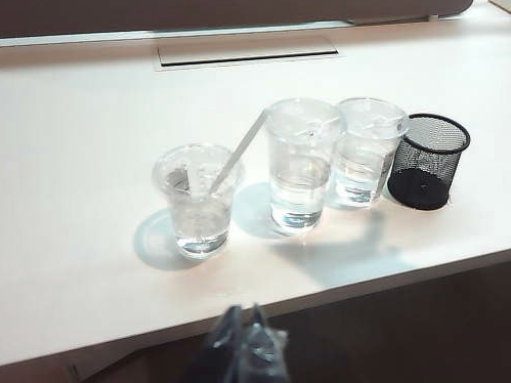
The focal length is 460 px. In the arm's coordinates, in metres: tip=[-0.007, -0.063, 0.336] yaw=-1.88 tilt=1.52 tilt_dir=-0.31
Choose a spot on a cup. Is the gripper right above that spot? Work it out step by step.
Cup: at (184, 173)
Where the gripper would land: below the image
Gap right in the image ≈ -0.102 m
Gap up in the image ≈ 0.351 m
Image right, in the arm's axes = (cos(yaw), sin(yaw)) = (cos(-1.88), sin(-1.88)) = (-0.304, -0.953)
Image up, in the arm's axes = (-sin(yaw), cos(yaw)) = (0.953, -0.304)
Move = gap right * image right + gap up * image up = -0.102 * (-0.304, -0.953) + 0.351 * (0.953, -0.304) = (0.366, -0.009) m
Goal = tip + move = (-0.007, -0.063) + (0.366, -0.009) = (0.359, -0.072) m
Distance to move = sqrt(0.366^2 + (-0.009)^2) = 0.366 m
Lined up (within 0.02 m)? 0.366 >= 0.02, so no
